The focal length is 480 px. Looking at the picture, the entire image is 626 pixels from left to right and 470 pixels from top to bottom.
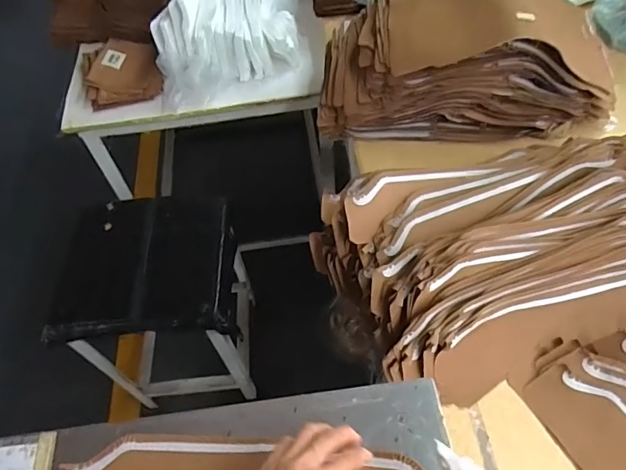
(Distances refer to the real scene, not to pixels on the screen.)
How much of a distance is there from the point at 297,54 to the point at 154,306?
2.206 feet

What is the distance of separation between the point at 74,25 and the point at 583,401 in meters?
1.351

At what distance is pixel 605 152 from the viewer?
2.352ft

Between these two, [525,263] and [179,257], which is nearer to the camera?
[525,263]

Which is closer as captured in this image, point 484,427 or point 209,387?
point 484,427

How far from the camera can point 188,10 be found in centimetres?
109.7

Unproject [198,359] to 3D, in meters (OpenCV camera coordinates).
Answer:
(-0.324, 0.352, 1.345)

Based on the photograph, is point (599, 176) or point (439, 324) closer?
point (439, 324)

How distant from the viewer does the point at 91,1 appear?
117.3 centimetres

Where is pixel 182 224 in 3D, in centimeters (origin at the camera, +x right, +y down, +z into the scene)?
(-29.8, -2.3, 108.4)

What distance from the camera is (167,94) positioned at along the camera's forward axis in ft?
3.649

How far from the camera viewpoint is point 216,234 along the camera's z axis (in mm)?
1071

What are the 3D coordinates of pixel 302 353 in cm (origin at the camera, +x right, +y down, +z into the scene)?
(-3.1, 35.1, 141.9)

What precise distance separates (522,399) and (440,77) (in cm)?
50.5

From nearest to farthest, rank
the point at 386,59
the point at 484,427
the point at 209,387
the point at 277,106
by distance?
the point at 484,427
the point at 386,59
the point at 277,106
the point at 209,387

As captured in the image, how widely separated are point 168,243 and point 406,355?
2.093 feet

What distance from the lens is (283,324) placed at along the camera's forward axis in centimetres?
150.6

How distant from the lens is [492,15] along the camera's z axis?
2.638ft

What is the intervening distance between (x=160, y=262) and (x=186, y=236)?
8.9 cm

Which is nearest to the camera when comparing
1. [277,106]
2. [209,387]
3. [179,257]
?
[179,257]

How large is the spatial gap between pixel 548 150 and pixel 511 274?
272 millimetres

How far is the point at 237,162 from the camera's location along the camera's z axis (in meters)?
2.101

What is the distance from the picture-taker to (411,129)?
88.6cm
